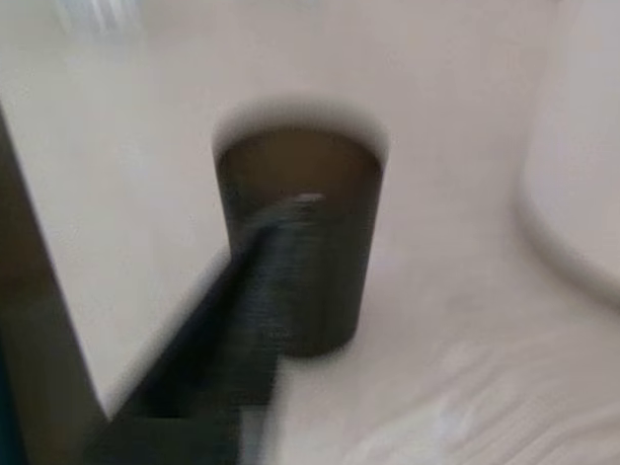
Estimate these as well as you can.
How far off is the surface at (324, 360) from whoever took this picture (millimetres)? Number only.
Answer: 378
How far does the surface at (512, 298) lie from the point of view of this shot (millimetres)? Number only.
Answer: 418
Say whether the surface at (156, 230) is located less than 670 mm from the camera that shot this. True or false?
Answer: true
Are the camera and the surface at (456, 15) separated by more than 340 mm? True or false?
Answer: true
Q: distance between the surface at (527, 448) and the surface at (456, 15) (millimetres)? Number only.
Answer: 595
Please tell me the depth of the surface at (614, 411) as seen from the camera. Report lengths in millimetres. Number only.
Answer: 346
Depth reading at the surface at (449, 405) (millimetres)? Number only.
Answer: 352
Depth estimate for the surface at (527, 448), please. Report lengths in millimetres. Number only.
Answer: 330
